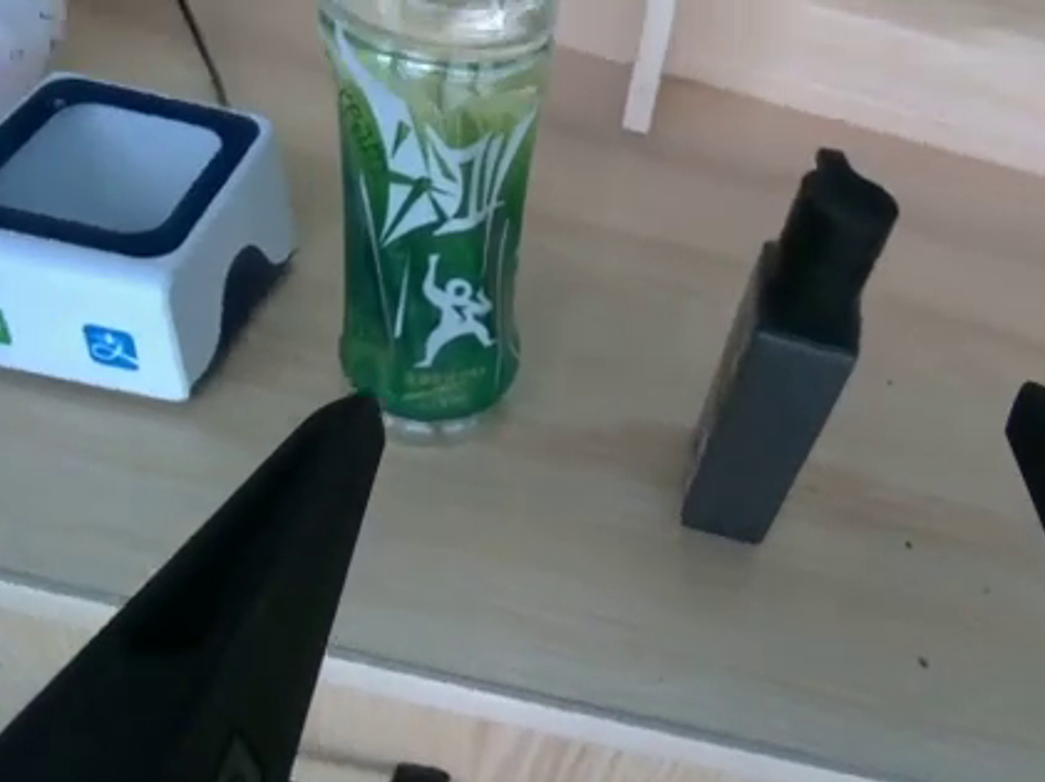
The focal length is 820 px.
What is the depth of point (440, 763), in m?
0.33
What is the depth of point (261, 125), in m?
0.33
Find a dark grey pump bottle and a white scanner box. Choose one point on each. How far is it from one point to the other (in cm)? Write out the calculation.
Dark grey pump bottle: pixel (783, 386), depth ≈ 26.3 cm
White scanner box: pixel (85, 234), depth ≈ 28.3 cm
Offset in the image plane ≈ 24.6 cm
Depth offset = 28.3 − 26.3 = 2.0 cm
Total distance = √(offset in the image plane² + depth offset²) = √(24.6² + 2.0²) = 24.7 cm
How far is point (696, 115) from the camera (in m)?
0.57
